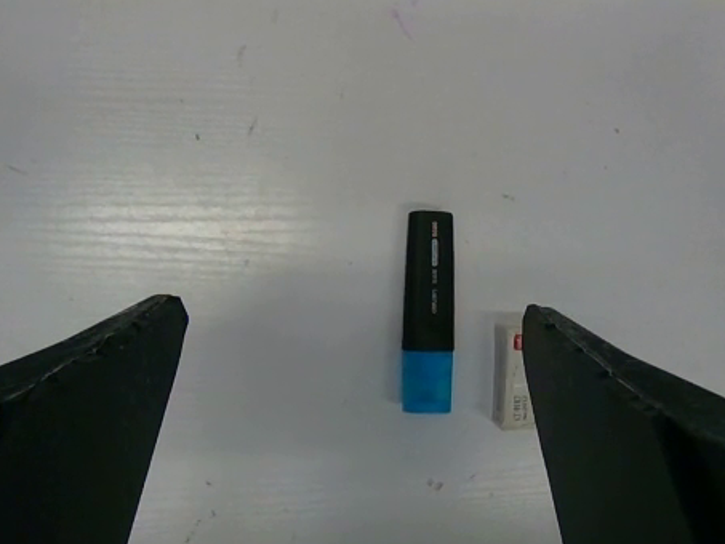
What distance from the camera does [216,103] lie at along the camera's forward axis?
32.2 centimetres

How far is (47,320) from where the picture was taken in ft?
1.021

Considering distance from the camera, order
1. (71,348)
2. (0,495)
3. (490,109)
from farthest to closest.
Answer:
(490,109), (71,348), (0,495)

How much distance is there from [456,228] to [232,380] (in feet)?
0.468

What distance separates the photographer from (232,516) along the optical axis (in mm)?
325

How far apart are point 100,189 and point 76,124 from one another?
0.035 metres

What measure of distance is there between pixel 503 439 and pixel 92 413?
27.7 centimetres

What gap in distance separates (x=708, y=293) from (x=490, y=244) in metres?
0.137

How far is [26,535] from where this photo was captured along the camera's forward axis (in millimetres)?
88

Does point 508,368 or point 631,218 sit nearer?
point 508,368

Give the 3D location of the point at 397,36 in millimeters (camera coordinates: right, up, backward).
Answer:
(19, 128, -335)

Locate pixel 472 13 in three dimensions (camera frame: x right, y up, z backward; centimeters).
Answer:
(6.1, 14.4, -34.1)

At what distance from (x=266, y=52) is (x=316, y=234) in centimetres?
9.9

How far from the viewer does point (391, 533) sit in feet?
1.107

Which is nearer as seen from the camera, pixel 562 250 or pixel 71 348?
pixel 71 348

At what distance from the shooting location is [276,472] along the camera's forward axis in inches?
12.92

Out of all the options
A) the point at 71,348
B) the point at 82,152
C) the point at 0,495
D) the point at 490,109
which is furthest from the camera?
the point at 490,109

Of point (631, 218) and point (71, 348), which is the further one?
point (631, 218)

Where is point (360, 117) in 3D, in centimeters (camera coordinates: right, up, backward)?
(-0.1, 8.3, -33.3)

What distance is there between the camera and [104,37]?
0.313 metres

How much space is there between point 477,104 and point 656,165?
0.370 ft

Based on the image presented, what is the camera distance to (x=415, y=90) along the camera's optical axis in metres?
0.337

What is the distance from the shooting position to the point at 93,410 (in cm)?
10.6
